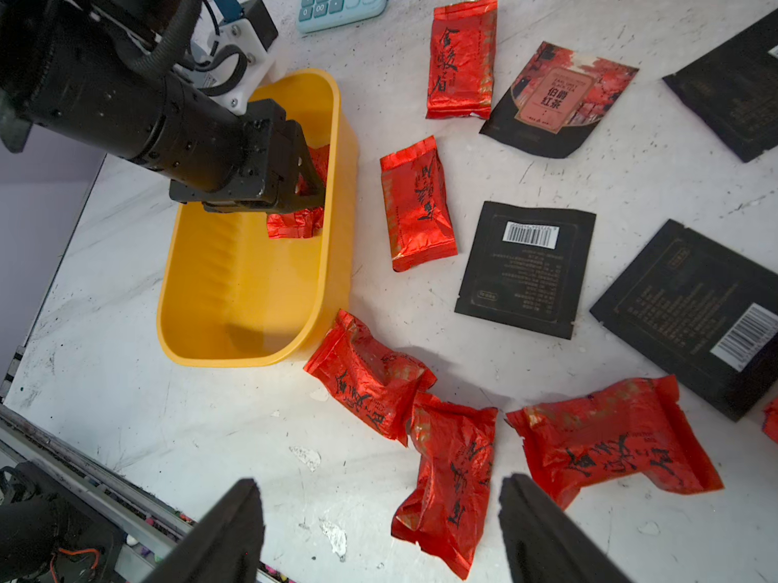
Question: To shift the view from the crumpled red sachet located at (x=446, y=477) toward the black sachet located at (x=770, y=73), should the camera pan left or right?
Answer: Right.

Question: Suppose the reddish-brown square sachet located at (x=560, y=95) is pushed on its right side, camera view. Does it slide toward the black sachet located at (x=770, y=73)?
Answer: No.

